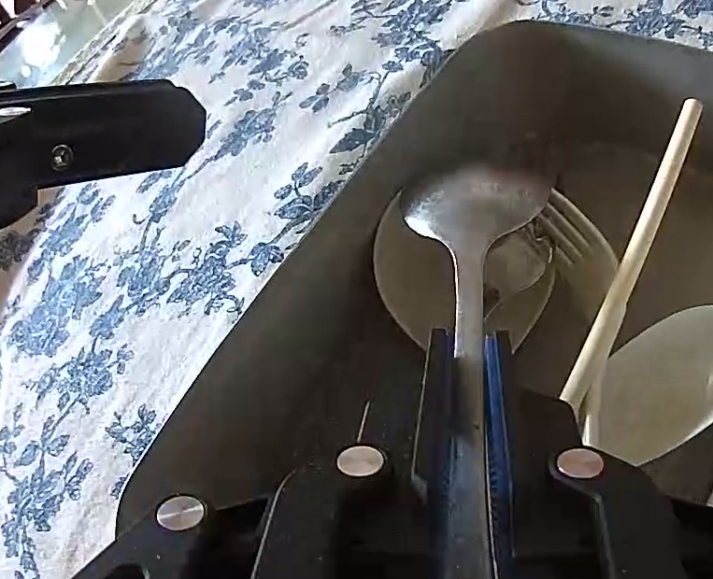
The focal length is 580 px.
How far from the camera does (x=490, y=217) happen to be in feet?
0.48

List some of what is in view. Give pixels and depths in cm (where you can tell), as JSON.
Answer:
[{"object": "white spoon", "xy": [687, 373], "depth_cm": 12.9}, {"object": "metal spoon", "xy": [472, 204], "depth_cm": 15.1}, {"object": "pale chopstick", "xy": [645, 233]}]

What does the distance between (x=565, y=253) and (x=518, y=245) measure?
0.052 ft

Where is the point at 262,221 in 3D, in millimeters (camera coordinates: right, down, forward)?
(-41, -28, 245)

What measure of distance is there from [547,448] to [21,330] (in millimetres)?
282

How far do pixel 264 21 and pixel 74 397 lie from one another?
257 mm

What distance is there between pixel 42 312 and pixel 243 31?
216 millimetres

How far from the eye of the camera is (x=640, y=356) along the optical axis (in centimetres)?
13.8

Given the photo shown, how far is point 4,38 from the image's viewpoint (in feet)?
2.10

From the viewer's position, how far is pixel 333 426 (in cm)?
18.5

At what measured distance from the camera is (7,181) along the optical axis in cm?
7.7

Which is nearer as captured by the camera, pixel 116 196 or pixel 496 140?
pixel 496 140

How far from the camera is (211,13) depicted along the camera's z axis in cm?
38.8

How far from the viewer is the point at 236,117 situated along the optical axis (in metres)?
0.30

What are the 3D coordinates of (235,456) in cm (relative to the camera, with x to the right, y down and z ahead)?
(-3.6, 4.8, 15.8)

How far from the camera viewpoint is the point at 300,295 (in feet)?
0.52

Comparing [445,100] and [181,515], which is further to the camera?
[445,100]

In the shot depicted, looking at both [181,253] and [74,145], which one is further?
[181,253]
